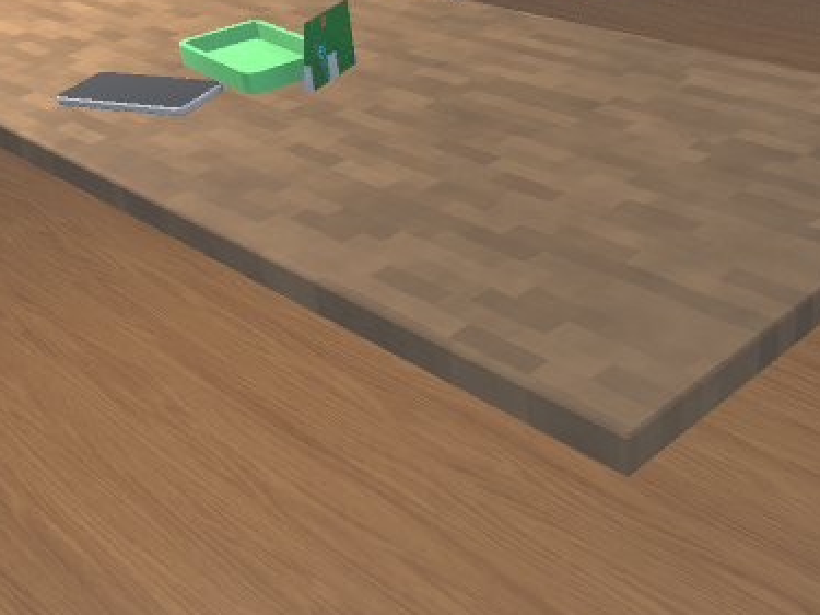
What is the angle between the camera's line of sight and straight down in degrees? 59
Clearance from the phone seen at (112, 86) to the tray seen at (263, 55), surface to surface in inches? 0.3
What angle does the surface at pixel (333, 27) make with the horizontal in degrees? 90
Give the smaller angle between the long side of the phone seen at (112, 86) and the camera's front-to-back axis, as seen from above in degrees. 61
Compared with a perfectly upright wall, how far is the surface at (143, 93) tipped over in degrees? 89
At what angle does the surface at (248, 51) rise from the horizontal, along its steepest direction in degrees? 2
